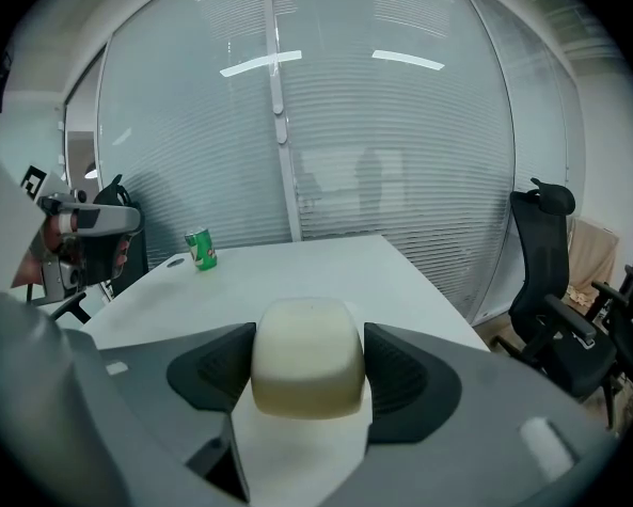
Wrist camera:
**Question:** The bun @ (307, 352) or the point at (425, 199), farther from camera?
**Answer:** the point at (425, 199)

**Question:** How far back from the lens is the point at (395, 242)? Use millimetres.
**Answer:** Looks like 579 millimetres.

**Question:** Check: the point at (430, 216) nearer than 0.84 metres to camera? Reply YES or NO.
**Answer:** YES

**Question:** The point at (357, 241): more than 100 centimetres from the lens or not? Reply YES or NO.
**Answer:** NO

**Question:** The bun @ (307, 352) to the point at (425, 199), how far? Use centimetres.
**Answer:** ~64.2 centimetres

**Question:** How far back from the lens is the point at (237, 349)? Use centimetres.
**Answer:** That's 6.7 centimetres.

